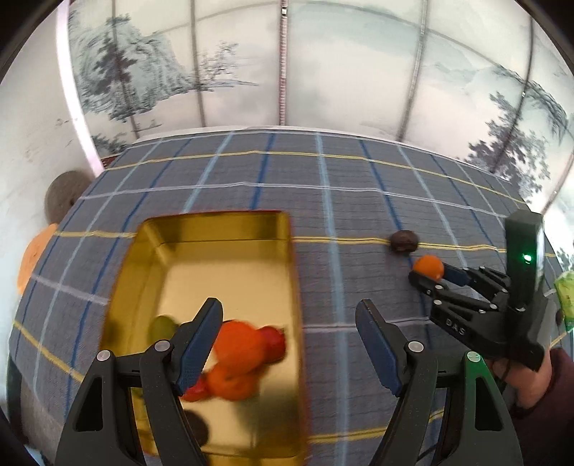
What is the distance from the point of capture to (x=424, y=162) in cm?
42.8

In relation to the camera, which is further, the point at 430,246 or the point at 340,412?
the point at 430,246

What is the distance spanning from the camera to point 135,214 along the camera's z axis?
0.29 meters

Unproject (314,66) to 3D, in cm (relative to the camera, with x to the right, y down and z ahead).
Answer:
(9.6, -62.6, 59.5)

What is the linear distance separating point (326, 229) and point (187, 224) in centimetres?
17.0

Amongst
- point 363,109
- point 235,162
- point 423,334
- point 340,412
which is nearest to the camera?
point 340,412

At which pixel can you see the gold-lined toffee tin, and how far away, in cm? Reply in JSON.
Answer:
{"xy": [222, 222], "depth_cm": 23.4}

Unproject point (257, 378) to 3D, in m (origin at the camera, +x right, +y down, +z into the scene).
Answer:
(-0.027, 0.119, 0.166)

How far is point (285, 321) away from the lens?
20.2 centimetres

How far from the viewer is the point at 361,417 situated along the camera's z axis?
5.53 inches

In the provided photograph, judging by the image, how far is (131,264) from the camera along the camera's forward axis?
7.51 inches

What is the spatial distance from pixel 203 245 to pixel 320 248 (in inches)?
5.55

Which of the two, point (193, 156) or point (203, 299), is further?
point (193, 156)

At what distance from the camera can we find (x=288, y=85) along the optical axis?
0.67 m

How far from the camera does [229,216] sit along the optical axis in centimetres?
22.8

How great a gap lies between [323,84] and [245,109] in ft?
1.18

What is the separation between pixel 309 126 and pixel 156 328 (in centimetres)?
85.5

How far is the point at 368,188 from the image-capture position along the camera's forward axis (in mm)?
340
